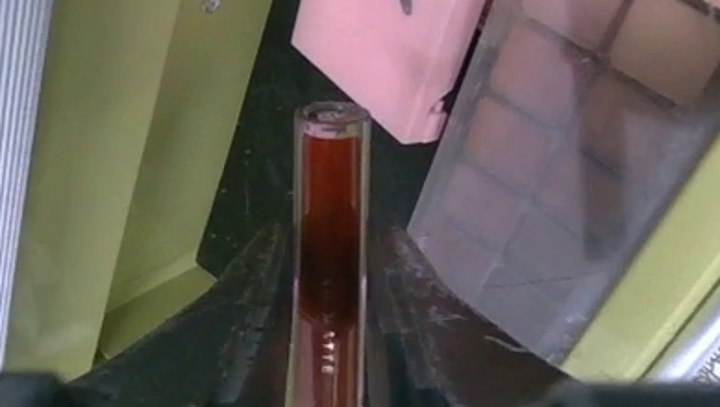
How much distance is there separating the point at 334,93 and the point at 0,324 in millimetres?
108

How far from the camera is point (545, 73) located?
170mm

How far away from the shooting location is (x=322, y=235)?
0.421ft

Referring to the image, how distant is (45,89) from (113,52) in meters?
0.02

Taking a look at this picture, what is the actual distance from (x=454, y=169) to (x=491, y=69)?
3.0cm

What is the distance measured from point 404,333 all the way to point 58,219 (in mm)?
103

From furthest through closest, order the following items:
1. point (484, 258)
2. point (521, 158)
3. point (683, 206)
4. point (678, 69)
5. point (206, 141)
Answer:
point (206, 141) > point (484, 258) > point (521, 158) > point (678, 69) > point (683, 206)

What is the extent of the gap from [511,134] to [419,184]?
0.04m

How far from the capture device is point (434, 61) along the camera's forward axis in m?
0.18

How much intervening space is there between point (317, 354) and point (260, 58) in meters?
0.13

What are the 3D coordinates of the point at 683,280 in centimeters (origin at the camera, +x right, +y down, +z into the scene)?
(5.1, 1.2, 12.6)

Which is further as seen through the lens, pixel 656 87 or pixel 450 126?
pixel 450 126

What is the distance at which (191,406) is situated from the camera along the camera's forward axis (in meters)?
0.07

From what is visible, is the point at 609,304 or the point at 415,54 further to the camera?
the point at 415,54

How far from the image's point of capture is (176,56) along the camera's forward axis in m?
0.21

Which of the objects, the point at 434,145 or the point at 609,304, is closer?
the point at 609,304

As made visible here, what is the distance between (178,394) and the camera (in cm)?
7.2

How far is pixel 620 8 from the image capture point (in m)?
0.15

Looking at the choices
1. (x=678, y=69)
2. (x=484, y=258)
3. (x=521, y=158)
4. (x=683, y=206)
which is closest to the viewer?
(x=683, y=206)

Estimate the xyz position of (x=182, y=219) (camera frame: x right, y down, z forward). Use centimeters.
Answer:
(-5.9, 0.5, 26.6)

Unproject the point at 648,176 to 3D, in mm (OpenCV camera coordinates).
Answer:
(60, -6, 167)

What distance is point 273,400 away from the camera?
119mm

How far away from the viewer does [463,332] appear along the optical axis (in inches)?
3.66
